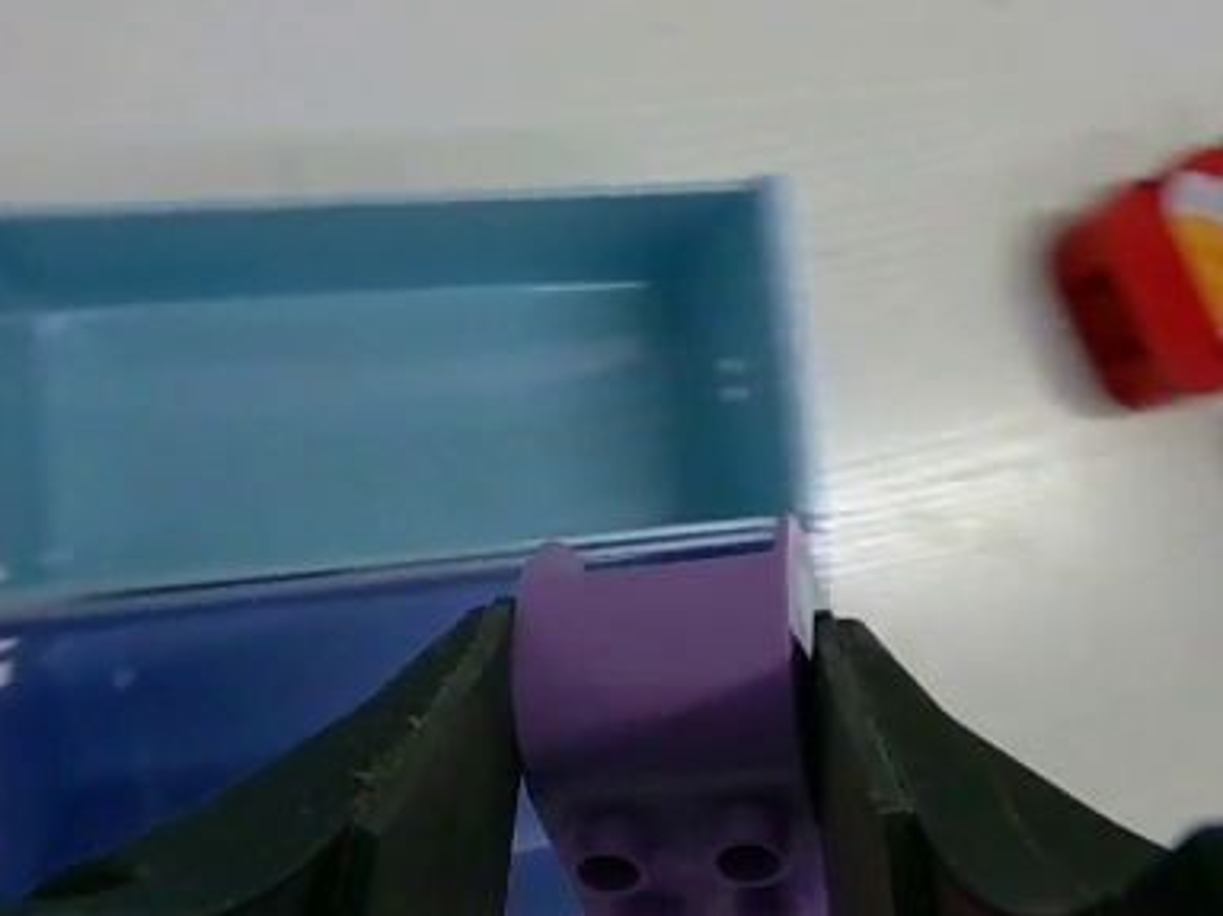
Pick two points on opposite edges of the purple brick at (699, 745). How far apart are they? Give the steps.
Actual span ~ 2.9 cm
Edge pixels: (522, 756), (803, 740)
Span in the image = sqrt((803 - 522)**2 + (756 - 740)**2) = 281 px
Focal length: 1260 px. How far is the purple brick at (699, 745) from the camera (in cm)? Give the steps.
Depth = focal length * actual span / span in the image = 1260 * 2.9 / 281 = 13.0 cm
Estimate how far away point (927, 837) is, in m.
0.080
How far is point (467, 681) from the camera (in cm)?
11.7
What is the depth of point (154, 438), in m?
0.299
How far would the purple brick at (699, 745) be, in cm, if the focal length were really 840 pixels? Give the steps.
Depth = focal length * actual span / span in the image = 840 * 2.9 / 281 = 8.7 cm
